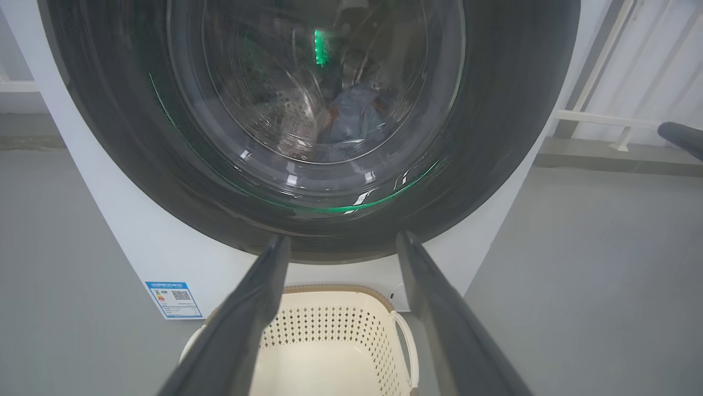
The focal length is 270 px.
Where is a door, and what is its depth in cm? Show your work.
Pixel: (495, 137)
Endpoints: (92, 131), (540, 131)
Apparent size = 540 - 92 = 448 px
True size ≈ 43.4 cm
Depth = focal length · true size / apparent size = 270 · 43.4 / 448 = 26.2 cm
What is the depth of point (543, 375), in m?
0.456
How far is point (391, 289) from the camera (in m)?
0.477
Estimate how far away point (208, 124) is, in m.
0.300
